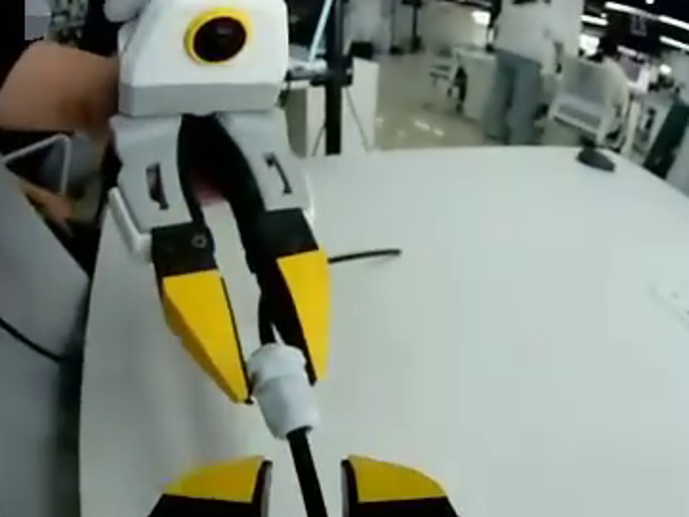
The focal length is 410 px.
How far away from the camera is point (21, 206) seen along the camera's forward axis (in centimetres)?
27.5

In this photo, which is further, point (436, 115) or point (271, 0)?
point (436, 115)

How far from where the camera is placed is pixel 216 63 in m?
0.15

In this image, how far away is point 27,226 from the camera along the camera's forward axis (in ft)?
0.90

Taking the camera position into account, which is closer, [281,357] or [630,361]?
[281,357]

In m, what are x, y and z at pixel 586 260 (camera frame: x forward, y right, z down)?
(0.426, 0.295, 0.001)

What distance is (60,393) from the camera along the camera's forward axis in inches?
8.79

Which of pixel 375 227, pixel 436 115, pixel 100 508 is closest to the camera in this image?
pixel 100 508

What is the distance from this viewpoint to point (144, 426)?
0.21m

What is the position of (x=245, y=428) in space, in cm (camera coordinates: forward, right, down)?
(22.6, -5.8, 10.4)

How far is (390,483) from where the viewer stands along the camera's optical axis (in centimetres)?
9.1

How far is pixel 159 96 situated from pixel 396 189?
0.42m

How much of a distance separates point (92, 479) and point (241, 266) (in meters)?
0.23

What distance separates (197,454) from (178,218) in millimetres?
147

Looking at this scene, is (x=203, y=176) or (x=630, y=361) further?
(x=630, y=361)

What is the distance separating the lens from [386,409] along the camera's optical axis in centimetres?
24.8

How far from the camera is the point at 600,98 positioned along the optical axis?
94.32 inches

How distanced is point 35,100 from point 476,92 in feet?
13.61

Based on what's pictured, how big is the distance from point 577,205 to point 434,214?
0.28 meters

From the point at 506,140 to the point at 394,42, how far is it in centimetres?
281.2

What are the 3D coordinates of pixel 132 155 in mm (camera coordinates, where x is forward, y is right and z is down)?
(147, -86, -44)

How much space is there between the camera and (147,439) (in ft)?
0.68

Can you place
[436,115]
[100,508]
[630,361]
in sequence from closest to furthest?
[100,508], [630,361], [436,115]
